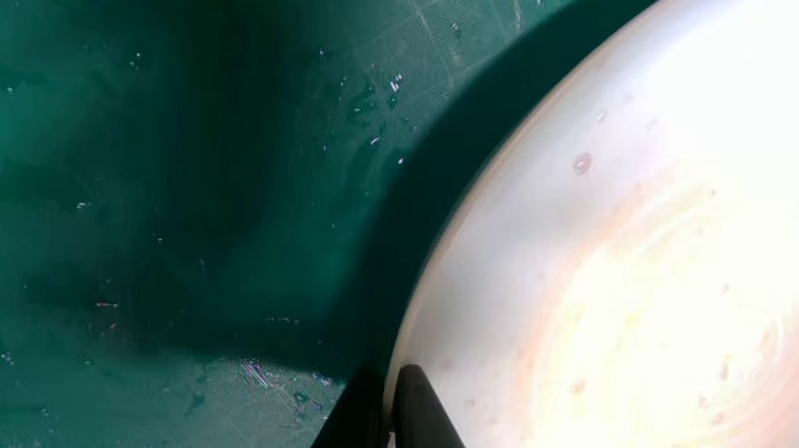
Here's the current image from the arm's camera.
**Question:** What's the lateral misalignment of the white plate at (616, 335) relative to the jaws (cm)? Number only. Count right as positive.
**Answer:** 5.3

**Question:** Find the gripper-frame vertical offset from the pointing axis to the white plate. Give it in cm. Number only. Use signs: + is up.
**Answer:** 0.4

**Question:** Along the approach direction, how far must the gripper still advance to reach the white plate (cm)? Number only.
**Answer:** 1.2

